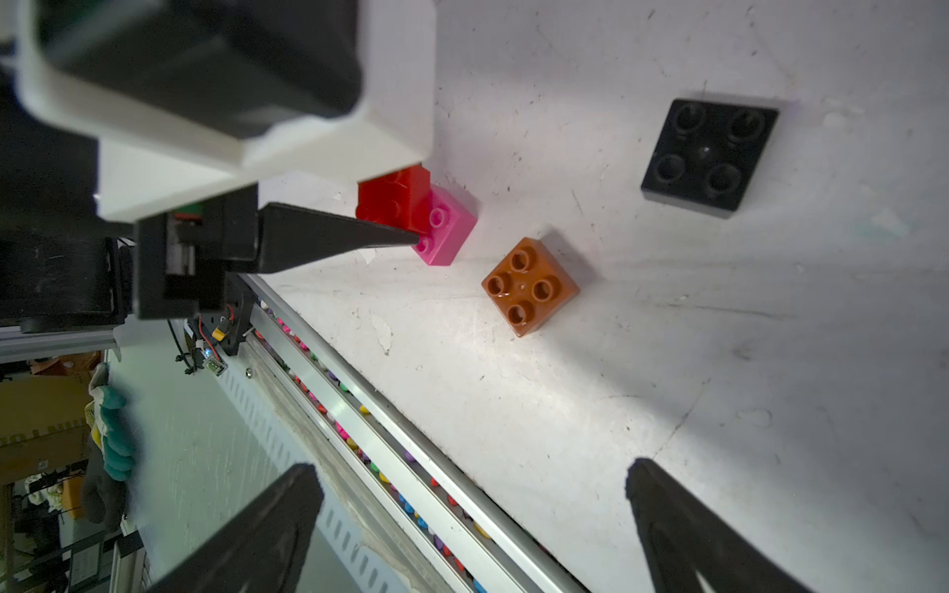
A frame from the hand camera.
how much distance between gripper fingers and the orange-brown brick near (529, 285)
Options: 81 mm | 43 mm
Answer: 81 mm
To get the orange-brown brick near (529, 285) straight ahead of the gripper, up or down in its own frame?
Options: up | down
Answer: up
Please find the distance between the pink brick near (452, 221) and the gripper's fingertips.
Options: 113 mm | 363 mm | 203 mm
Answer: 113 mm
